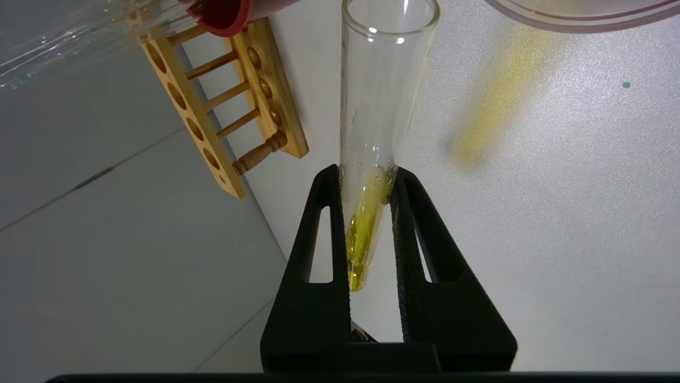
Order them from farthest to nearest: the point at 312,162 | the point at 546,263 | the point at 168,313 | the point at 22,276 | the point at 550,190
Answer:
the point at 168,313, the point at 22,276, the point at 312,162, the point at 546,263, the point at 550,190

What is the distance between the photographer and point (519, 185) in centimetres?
19.2

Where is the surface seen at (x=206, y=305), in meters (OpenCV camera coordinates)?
(-0.236, 0.212, 0.621)

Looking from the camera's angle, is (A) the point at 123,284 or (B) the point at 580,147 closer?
(B) the point at 580,147

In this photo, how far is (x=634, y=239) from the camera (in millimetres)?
163

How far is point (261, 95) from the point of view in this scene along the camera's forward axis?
324mm

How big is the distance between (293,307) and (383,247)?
0.962 ft

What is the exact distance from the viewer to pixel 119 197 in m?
0.460

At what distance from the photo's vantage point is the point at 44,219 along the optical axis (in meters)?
0.408

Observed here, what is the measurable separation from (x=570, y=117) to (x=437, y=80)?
69mm

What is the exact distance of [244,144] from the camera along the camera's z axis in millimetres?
485

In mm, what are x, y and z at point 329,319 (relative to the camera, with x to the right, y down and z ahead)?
(-2, 28, 75)

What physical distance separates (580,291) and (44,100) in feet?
1.702

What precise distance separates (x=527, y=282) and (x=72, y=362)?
597 mm

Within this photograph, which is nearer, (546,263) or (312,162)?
(546,263)

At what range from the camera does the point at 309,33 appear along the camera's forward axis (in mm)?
245

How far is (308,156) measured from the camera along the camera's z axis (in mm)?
360

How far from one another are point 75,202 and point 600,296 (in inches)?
21.00

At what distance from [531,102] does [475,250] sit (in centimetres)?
12.8

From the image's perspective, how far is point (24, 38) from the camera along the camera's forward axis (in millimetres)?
342

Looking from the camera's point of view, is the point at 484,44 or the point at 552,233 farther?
the point at 552,233

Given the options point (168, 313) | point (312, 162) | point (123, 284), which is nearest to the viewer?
point (312, 162)

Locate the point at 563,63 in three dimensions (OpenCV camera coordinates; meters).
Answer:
(0.094, -0.052, 0.141)
